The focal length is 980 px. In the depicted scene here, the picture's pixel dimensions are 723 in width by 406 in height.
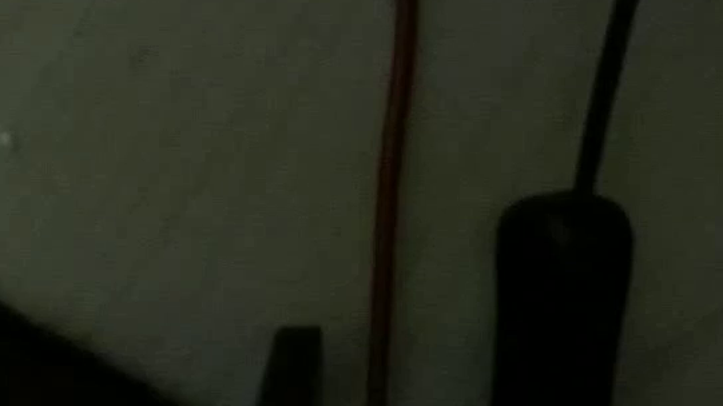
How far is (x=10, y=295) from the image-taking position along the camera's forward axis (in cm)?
15.1

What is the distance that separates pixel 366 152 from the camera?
0.159 metres

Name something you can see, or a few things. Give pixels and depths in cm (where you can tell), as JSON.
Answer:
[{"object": "black inline switch", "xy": [557, 370], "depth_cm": 16.6}, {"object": "reddish cable", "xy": [396, 99]}]

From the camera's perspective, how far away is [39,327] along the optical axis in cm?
15.3

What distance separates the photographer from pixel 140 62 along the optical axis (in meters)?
0.146

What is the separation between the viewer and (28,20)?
5.54 inches

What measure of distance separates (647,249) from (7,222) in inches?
4.29

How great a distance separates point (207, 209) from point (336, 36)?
33 mm

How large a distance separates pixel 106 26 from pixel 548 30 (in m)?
0.070

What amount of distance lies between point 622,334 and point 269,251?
6.9 cm

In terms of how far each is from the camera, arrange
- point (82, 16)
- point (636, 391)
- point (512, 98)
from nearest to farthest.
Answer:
point (82, 16) < point (512, 98) < point (636, 391)

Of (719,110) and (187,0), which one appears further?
(719,110)

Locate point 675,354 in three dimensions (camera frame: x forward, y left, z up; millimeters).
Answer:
(185, -61, -29)

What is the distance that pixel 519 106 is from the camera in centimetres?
16.4

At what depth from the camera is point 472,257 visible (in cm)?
16.9

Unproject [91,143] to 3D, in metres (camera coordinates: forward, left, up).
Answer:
(0.147, 0.040, 0.009)

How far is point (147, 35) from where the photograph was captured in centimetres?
14.6
